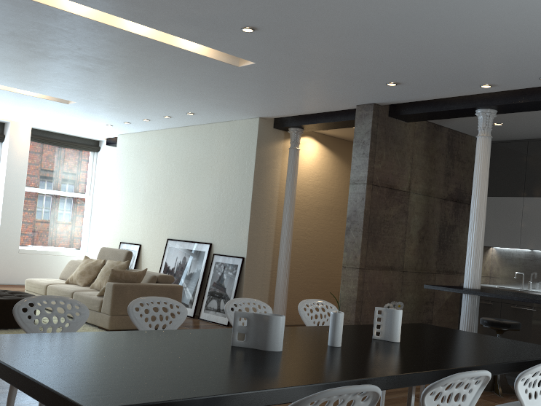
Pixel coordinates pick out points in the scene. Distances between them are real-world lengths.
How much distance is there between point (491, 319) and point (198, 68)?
12.8 ft

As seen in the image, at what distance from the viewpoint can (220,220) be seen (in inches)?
380

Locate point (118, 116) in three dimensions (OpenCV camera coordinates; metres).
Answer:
(-2.43, -1.37, 10.26)

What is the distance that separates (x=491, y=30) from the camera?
501 cm

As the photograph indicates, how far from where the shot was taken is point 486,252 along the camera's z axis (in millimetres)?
9622

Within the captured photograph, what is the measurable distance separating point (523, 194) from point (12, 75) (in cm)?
697

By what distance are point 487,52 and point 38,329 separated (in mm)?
4213

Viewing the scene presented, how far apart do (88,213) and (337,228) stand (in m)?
5.58

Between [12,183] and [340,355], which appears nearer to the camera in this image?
[340,355]

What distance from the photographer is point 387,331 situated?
12.3 feet

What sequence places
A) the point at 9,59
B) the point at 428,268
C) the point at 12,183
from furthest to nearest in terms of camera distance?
the point at 12,183
the point at 428,268
the point at 9,59

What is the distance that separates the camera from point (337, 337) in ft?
10.9

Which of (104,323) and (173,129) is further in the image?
(173,129)

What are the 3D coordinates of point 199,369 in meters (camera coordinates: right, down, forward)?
(-0.27, 0.63, 2.44)

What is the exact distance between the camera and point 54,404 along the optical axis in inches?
75.1

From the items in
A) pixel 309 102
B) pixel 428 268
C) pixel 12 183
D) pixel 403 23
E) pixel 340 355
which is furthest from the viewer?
pixel 12 183

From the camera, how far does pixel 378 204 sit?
7.85m

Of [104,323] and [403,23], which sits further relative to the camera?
[104,323]

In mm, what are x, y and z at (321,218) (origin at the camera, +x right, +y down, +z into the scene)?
(800, 242, 10193)

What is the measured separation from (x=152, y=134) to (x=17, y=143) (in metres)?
2.69

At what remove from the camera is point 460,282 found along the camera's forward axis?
9154 millimetres

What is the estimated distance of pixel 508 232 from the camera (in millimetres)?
9189

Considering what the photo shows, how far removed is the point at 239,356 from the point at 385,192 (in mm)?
5429
